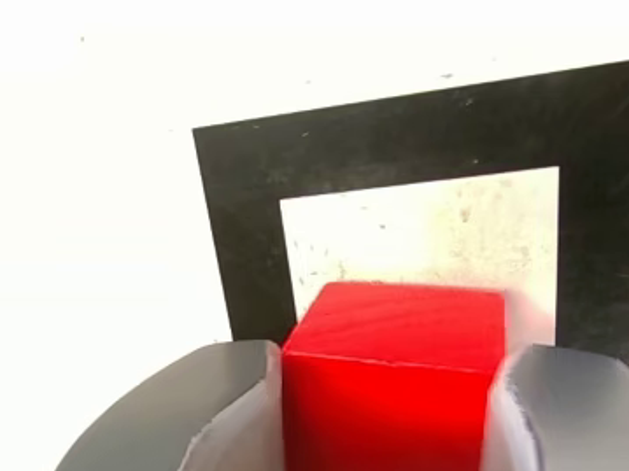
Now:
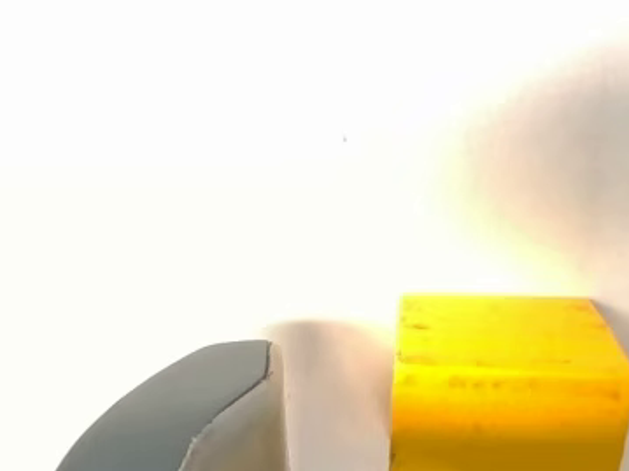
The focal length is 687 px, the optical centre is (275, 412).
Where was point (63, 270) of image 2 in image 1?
out of view
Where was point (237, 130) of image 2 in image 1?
out of view
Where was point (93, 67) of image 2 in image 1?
out of view
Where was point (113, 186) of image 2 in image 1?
out of view
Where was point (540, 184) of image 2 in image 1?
out of view
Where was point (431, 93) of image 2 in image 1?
out of view
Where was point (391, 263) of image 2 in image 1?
out of view
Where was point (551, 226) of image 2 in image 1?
out of view
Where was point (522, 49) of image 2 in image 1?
out of view
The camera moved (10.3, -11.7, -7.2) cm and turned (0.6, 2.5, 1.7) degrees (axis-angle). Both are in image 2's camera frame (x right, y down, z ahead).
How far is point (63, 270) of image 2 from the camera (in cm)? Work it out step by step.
In image 1: out of view, so can't triangulate
Depth by eye ≈ 16.5 cm
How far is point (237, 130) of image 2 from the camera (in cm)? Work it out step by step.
In image 1: out of view, so can't triangulate
Depth by eye ≈ 14.3 cm
